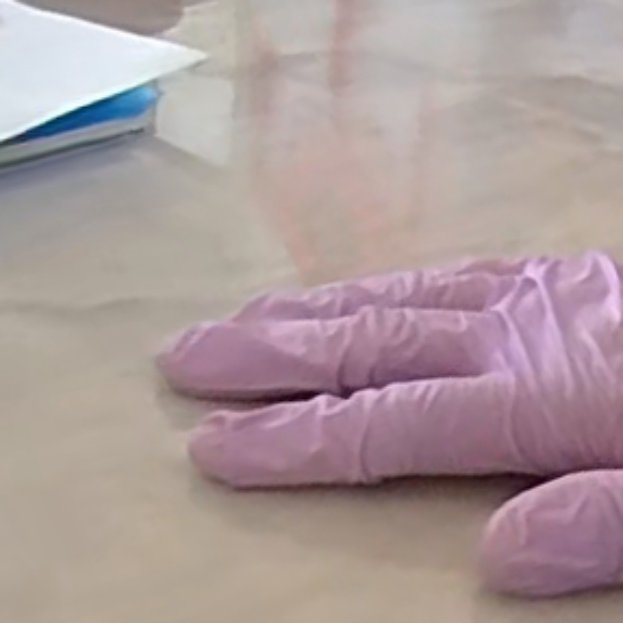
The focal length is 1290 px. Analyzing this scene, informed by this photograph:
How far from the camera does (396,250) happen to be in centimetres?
37.8

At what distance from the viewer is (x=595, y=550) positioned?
24.2 cm

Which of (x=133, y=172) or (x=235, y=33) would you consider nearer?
(x=133, y=172)

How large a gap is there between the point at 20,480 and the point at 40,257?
9.9 centimetres

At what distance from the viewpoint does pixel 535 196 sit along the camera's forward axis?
413mm

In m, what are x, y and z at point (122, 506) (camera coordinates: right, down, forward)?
(-0.037, 0.038, 0.269)

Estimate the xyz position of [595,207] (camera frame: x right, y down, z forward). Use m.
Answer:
(0.091, -0.033, 0.407)

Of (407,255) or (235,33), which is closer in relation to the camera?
(407,255)

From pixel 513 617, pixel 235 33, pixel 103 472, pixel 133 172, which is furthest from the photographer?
pixel 235 33

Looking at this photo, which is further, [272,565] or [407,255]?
[407,255]

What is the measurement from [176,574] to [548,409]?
7.9 centimetres

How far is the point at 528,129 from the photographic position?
1.531 ft

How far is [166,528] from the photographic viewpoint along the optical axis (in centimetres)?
26.4

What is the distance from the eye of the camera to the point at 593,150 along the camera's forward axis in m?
0.451

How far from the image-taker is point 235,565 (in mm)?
256

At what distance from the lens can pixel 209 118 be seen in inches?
18.13

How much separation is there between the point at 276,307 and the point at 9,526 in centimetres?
8.2

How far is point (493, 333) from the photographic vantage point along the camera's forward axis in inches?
11.17

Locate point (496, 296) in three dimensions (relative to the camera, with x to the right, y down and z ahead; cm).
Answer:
(4.3, -0.3, 30.1)

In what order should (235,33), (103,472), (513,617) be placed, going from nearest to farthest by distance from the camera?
(513,617) → (103,472) → (235,33)

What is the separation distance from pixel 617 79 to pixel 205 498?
0.326 meters

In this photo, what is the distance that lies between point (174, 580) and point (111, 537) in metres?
0.018
